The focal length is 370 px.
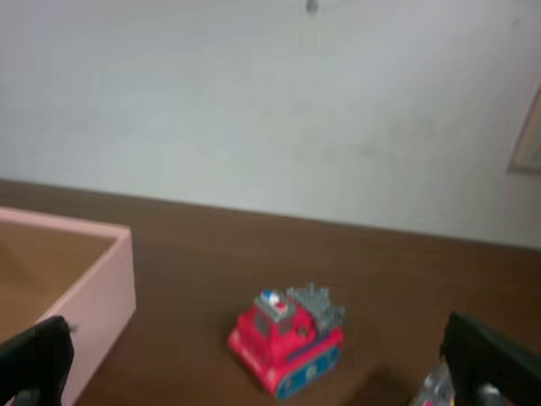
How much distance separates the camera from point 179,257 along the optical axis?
50.1 centimetres

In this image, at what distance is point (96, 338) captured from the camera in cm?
31.4

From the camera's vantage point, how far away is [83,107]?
1.980ft

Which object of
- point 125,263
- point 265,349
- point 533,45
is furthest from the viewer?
point 533,45

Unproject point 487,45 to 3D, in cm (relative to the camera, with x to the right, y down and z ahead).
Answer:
(30.1, -21.9, 52.3)

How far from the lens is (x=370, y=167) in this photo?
23.97 inches

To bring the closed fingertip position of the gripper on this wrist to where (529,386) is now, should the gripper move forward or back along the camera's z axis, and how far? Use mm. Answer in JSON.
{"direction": "back", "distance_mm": 30}

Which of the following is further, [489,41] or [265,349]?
[489,41]

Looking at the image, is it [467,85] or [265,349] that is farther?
[467,85]

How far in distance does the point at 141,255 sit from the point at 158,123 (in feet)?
0.77

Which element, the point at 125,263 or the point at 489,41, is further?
the point at 489,41

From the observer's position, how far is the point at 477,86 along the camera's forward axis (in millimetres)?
546

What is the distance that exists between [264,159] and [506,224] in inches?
16.43

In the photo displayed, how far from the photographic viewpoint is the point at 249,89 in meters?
0.57

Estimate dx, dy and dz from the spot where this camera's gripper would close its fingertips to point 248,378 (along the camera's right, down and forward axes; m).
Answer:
(-0.015, 0.128, 0.243)

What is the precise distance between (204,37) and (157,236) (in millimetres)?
309

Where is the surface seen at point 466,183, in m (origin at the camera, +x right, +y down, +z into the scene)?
(0.313, -0.032, 0.606)

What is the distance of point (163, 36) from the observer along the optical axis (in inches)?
21.64

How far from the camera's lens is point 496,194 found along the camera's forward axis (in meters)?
0.61

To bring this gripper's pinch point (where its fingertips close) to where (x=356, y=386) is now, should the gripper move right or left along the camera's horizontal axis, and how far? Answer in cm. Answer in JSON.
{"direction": "right", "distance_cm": 8.6}

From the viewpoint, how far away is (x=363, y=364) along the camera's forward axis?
367mm

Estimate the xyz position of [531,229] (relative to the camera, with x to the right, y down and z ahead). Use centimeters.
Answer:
(43.0, 4.4, 62.8)

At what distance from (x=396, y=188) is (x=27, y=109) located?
651 mm

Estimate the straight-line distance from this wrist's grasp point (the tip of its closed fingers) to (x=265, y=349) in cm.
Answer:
23.4

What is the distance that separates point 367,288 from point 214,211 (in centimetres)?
29.0

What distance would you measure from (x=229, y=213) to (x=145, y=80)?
25.9 centimetres

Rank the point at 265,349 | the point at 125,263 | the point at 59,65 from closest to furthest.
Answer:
the point at 265,349 → the point at 125,263 → the point at 59,65
